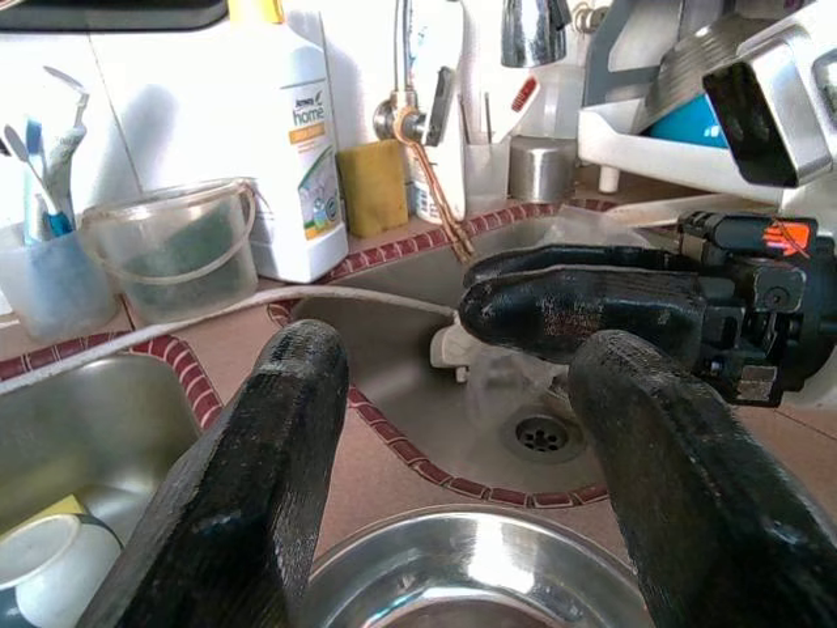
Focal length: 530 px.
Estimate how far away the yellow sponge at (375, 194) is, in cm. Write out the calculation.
Actual span ≈ 8.9 cm
Edge pixels: (367, 145), (381, 230)
Span in pixels = √((381 - 367)² + (230 - 145)²) = 86 px
Distance from the camera = focal length × actual span / span in pixels = 530 × 8.9 / 86 = 54.8 cm
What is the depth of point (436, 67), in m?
0.525
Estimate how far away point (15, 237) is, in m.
0.390
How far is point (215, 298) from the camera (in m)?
0.409
